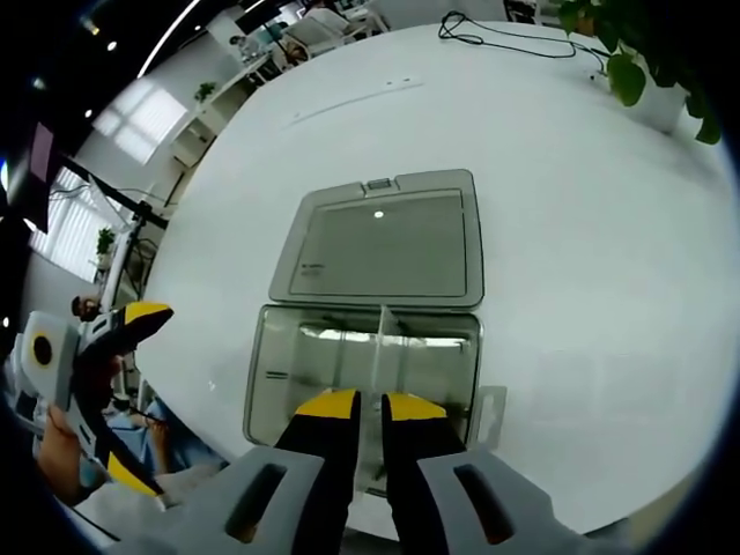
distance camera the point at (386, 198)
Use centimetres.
20
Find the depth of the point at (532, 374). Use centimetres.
13
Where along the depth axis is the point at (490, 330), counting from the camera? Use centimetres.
16
